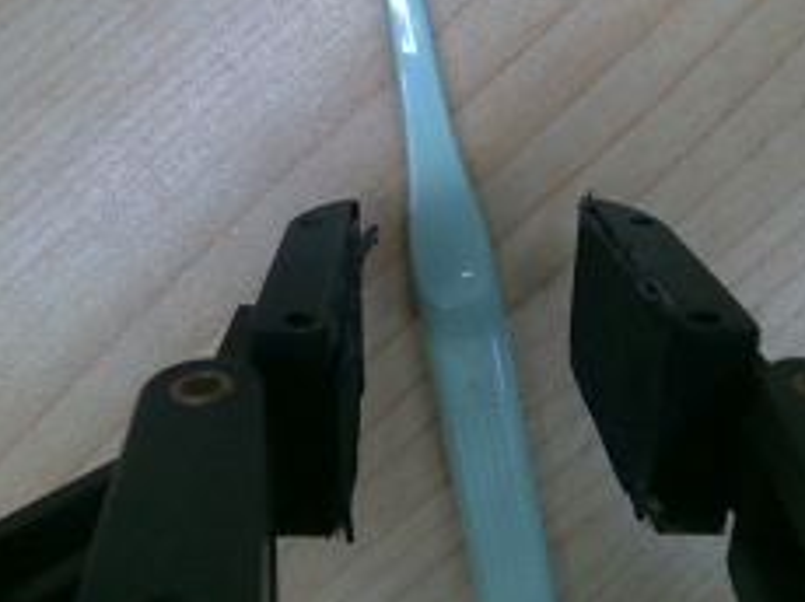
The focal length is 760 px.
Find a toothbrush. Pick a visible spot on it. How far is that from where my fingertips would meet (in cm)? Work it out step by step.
Where the fingertips would meet: pixel (457, 271), depth ≈ 11.4 cm
Toothbrush: pixel (512, 526), depth ≈ 12.2 cm
Forward = object depth - fingertip depth = 12.2 - 11.4 = 0.8 cm
Right of the fingertips ≈ 1.0 cm
Down from the fingertips ≈ 4.2 cm
Total distance = √(forward² + right² + down²) = √(0.8² + 1.0² + 4.2²) = 4.4 cm
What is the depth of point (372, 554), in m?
0.128
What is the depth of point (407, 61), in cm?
11.5
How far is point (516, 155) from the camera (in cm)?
11.9
